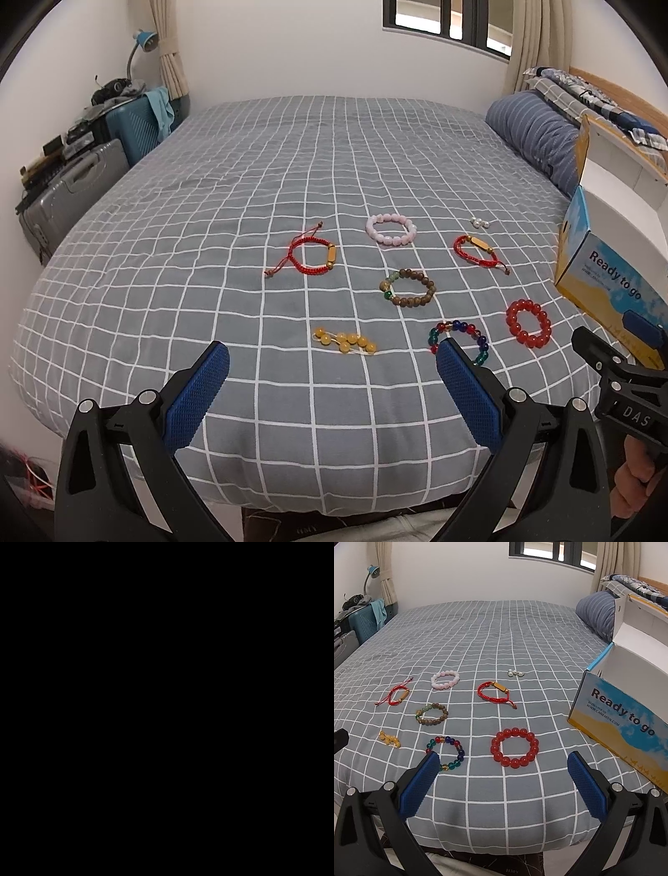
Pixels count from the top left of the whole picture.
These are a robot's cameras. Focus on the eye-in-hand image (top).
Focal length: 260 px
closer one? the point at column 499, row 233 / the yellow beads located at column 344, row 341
the yellow beads located at column 344, row 341

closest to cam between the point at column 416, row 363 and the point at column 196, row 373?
the point at column 196, row 373

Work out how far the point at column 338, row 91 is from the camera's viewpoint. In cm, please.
~98.9 centimeters

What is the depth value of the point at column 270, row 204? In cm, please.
~40.6 centimeters

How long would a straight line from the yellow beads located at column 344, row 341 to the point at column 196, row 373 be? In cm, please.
~17.4 centimeters

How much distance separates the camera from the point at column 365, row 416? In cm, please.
~19.0 centimeters

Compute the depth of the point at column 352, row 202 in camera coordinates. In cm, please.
~41.4 centimeters

